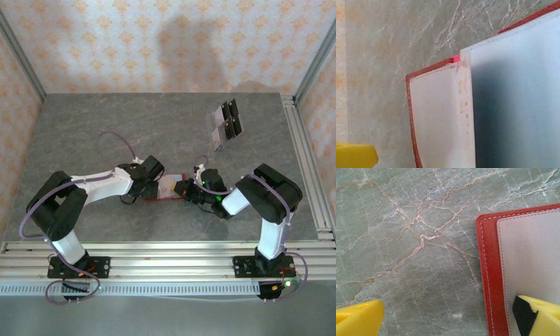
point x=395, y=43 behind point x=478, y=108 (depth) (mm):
151
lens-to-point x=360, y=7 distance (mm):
444
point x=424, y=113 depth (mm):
165
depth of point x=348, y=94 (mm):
609
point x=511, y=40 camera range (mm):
90
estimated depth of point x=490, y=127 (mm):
103
